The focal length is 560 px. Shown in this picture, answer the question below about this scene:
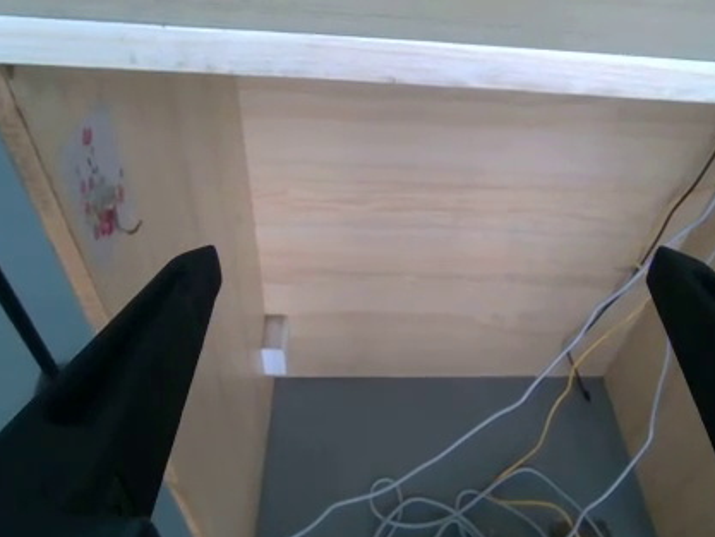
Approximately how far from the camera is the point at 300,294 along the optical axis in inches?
41.75

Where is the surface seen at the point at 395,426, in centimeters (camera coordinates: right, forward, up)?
(8.1, 118.6, -32.6)

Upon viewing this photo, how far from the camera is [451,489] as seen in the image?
3.619 ft

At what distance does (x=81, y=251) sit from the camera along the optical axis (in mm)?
291

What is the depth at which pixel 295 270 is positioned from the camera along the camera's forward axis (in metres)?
1.015

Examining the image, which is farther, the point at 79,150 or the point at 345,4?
the point at 79,150

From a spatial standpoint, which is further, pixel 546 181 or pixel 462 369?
pixel 462 369

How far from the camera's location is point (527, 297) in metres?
1.085

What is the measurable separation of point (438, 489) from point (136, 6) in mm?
1062

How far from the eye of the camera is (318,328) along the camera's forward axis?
1132 mm

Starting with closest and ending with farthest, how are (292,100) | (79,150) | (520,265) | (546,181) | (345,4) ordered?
(345,4)
(79,150)
(292,100)
(546,181)
(520,265)

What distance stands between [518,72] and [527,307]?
96.3 centimetres

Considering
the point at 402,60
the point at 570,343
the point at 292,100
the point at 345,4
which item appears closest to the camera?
the point at 402,60

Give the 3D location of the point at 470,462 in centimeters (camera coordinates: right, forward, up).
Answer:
(22.9, 114.0, -38.9)

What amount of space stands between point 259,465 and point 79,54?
3.174 feet

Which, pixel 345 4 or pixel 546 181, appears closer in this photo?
pixel 345 4

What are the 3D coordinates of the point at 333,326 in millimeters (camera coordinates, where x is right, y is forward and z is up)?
(-43, 1130, -115)

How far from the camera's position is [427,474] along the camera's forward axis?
3.685 feet

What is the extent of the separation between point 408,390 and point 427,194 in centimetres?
50.5

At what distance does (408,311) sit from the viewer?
1.103 m

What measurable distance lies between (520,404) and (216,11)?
1.153 meters

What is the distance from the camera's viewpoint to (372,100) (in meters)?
0.795

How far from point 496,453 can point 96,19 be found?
1125 mm
